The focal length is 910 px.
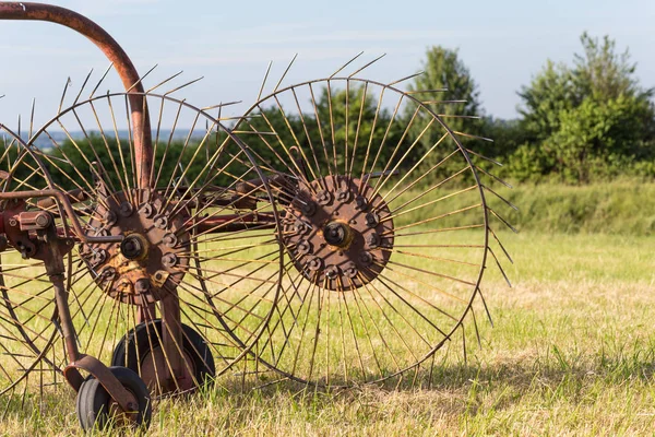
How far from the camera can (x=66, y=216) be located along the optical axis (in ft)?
14.5

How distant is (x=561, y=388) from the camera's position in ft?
16.0

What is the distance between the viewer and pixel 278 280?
153 inches

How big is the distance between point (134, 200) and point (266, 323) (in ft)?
3.41

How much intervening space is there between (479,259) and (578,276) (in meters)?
2.63

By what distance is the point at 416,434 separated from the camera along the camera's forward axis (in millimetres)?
4250

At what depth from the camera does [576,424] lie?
4516mm

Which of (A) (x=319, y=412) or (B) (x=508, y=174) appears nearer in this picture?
(A) (x=319, y=412)

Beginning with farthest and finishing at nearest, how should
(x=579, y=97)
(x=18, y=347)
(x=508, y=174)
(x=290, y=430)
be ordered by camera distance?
(x=579, y=97) → (x=508, y=174) → (x=18, y=347) → (x=290, y=430)

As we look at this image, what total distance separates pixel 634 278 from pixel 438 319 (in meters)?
3.64

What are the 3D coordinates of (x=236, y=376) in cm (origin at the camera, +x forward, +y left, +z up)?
(549, 55, -95)

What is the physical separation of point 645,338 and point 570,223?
10644mm

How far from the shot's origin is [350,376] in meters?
5.54

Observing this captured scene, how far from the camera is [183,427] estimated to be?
14.3ft

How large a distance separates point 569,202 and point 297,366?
12.5 m

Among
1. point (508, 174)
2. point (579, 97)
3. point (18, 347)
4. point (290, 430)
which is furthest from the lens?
point (579, 97)

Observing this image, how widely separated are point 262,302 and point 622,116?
21.4 meters

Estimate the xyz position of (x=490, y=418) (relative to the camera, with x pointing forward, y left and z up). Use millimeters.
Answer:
(4465, -797, -978)

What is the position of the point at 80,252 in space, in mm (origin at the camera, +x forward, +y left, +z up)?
(4555, 1232, -171)

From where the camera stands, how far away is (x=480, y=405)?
188 inches

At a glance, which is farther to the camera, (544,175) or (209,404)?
(544,175)

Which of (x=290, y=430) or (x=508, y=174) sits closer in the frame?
(x=290, y=430)

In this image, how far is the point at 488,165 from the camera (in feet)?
86.3
